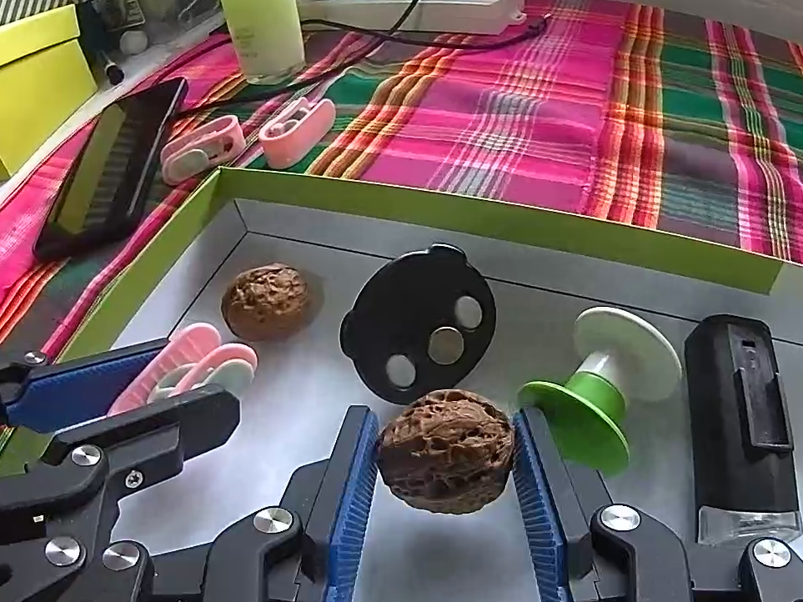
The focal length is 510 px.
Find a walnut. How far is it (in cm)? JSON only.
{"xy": [444, 454], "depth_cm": 10.3}
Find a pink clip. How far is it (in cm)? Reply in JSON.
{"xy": [301, 123], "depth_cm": 23.6}
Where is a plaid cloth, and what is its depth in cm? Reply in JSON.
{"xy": [639, 116], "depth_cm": 24.0}
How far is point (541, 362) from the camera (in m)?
0.15
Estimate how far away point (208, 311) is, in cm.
18.2
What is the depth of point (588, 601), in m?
0.06
